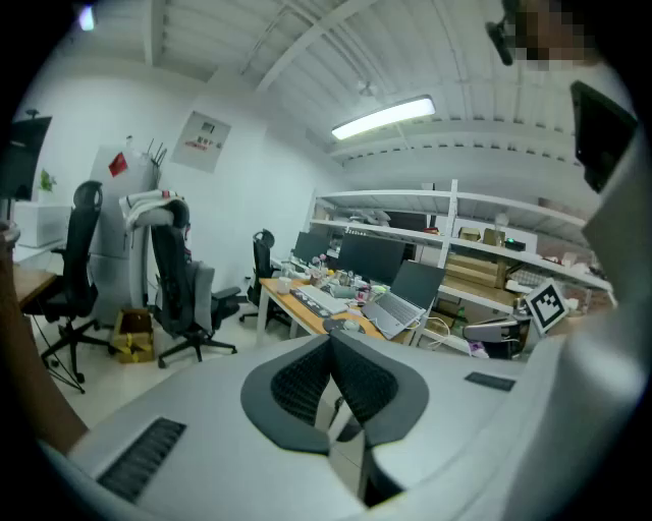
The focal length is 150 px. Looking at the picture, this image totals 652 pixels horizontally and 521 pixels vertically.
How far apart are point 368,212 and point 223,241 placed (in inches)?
93.30

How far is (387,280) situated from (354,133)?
167.0 centimetres

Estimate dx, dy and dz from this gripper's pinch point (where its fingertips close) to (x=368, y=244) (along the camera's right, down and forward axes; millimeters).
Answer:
(345, -169, 1227)

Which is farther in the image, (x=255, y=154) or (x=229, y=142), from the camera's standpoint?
(x=255, y=154)

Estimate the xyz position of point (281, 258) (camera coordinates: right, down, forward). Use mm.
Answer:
(-689, 19, 2204)

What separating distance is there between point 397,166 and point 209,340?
324.1cm

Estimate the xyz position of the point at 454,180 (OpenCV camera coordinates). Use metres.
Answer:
(1.150, -0.704, 1.077)

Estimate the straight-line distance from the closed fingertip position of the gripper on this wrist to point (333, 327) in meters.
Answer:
0.646

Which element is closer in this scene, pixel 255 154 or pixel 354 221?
pixel 255 154

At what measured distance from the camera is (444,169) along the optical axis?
5.394 ft

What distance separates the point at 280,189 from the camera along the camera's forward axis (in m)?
2.070

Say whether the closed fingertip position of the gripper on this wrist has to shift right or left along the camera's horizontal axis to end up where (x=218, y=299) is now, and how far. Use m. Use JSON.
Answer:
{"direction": "left", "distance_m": 0.696}

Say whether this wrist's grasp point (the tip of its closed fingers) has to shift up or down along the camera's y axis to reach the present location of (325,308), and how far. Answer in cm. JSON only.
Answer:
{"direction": "down", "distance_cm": 24.9}

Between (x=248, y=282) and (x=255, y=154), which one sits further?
(x=248, y=282)

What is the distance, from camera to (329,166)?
259.4cm

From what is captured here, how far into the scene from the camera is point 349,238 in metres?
1.475

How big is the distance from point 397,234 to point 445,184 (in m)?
1.356

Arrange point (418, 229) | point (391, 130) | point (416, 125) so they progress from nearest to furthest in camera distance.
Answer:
point (416, 125) < point (391, 130) < point (418, 229)

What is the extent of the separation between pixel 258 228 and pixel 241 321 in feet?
4.023

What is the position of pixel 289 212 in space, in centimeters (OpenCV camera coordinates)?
(-59.6, -70.5, 227.9)

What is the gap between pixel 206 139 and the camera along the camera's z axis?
108.4 cm

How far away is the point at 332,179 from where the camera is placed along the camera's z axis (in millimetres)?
2731

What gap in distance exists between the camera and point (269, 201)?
2002 millimetres

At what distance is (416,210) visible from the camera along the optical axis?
1.865 metres

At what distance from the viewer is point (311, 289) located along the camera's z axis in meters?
1.120

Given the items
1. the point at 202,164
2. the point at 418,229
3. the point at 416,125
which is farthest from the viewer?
the point at 418,229

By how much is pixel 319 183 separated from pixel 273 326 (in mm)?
2365
